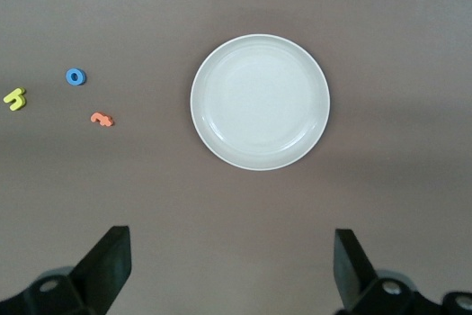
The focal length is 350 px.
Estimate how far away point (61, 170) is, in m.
0.55
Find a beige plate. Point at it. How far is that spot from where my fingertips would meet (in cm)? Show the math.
Where the fingertips would meet: at (235, 236), depth ≈ 16.4 cm
Beige plate: at (260, 102), depth ≈ 51.5 cm
Forward = object depth - fingertip depth = 51.5 - 16.4 = 35.1 cm
Right of the fingertips ≈ 1.3 cm
Down from the fingertips ≈ -7.0 cm
Straight-line distance = √(forward² + right² + down²) = √(35.1² + 1.3² + (-7.0)²) = 35.8 cm
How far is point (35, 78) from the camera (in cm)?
52.1
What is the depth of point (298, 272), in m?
0.58
